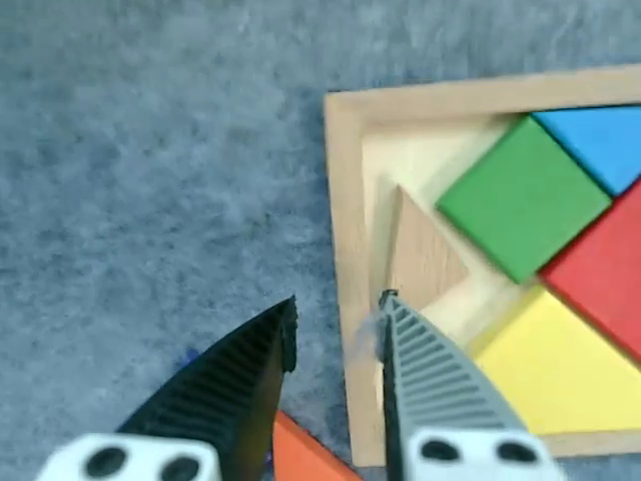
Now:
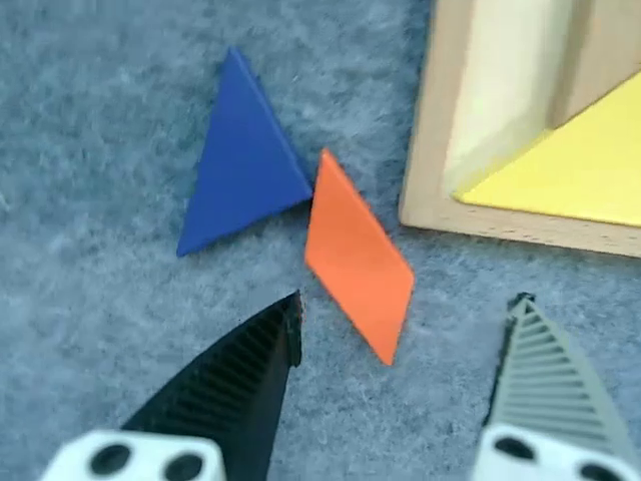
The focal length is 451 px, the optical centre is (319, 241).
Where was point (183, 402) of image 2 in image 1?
on the gripper
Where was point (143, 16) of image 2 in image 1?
[110, 340]
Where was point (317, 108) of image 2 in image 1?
hidden
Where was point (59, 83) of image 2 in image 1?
[54, 400]
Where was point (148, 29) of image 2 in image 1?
[115, 349]
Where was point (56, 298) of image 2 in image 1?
out of view
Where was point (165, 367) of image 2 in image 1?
out of view
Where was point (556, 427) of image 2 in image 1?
on the gripper
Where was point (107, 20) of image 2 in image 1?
[83, 348]
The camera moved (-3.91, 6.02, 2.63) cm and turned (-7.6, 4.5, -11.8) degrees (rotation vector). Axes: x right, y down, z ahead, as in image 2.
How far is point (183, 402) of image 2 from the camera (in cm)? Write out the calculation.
Match in image 1: it moves with the camera, so can't triangulate
Depth ≈ 8.8 cm
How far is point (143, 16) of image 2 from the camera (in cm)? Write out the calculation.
Match in image 1: (110, 340)
Lens distortion: small
Without the rotation = (110, 340) rotated by (7.6, -4.5, 11.8) degrees = (58, 233)
Shift in y = 233 − 16 = 217 px
Pixels from centre = 233 − 241 = -8 px
Depth = (focal length × move down − pixels from centre × move ahead) ÷ shift = (451 × 6.02 − (-8) × 2.63) ÷ 217 = (2715.02 − (-21.04)) ÷ 217 = 2736.06 ÷ 217 = 12.6 cm
